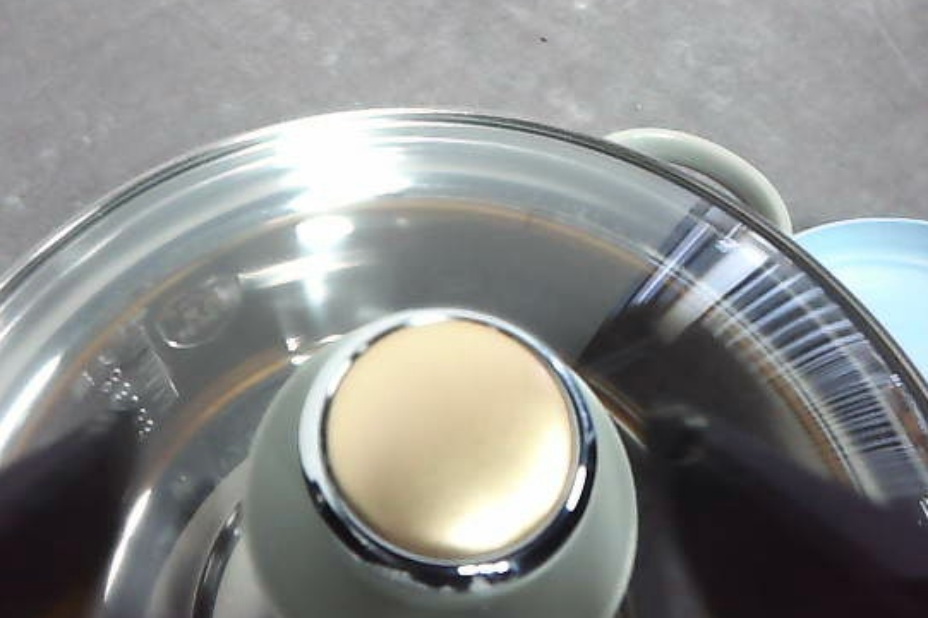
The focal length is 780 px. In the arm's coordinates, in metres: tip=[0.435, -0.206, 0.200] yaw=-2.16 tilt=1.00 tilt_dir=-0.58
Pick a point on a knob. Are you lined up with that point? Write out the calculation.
Knob: at (448, 455)
Where the gripper would land, going straight down: (395, 424)
Gap right in the picture ~ 0.009 m
Gap up in the picture ~ -0.011 m
Picture right, in the arm's axes = (cos(yaw), sin(yaw)) = (cos(-2.16), sin(-2.16)) = (-0.556, -0.831)
Picture up, in the arm's axes = (-sin(yaw), cos(yaw)) = (0.831, -0.556)
Move = gap right * picture right + gap up * picture up = 0.009 * (-0.556, -0.831) + (-0.011) * (0.831, -0.556) = (-0.014, -0.001) m
New position = tip + move = (0.435, -0.206) + (-0.014, -0.001) = (0.421, -0.207) m
Length of the move = sqrt((-0.014)**2 + (-0.001)**2) = 0.014 m
Lined up (within 0.02 m)? 0.014 < 0.02, so yes
